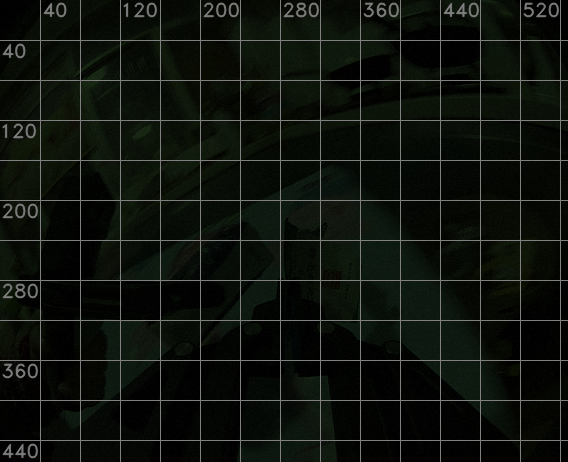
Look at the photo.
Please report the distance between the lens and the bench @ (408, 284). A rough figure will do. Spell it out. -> Eighteen centimetres
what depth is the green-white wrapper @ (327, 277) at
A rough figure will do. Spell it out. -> Fourteen centimetres
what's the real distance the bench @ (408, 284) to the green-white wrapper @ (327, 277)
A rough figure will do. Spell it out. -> Eleven centimetres
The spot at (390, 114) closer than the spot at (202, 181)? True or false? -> True
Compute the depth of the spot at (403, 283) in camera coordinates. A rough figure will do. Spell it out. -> Nineteen centimetres
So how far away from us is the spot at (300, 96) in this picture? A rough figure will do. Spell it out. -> One hundred twenty centimetres
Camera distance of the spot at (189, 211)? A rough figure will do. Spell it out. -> Eighty-seven centimetres
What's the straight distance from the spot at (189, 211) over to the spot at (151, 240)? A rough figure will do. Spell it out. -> Twenty-one centimetres
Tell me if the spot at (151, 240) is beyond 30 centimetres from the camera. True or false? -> True
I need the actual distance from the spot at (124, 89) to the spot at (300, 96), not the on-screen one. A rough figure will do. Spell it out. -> One hundred thirty-nine centimetres
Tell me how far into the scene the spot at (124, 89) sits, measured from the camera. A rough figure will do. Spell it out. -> One hundred nine centimetres
